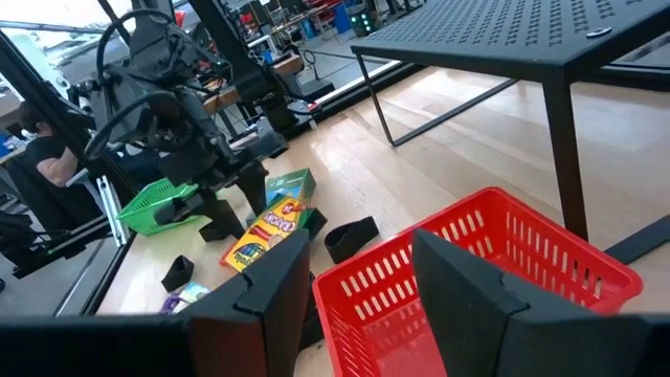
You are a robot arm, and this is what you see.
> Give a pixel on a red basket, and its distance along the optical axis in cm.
(503, 224), 25 cm
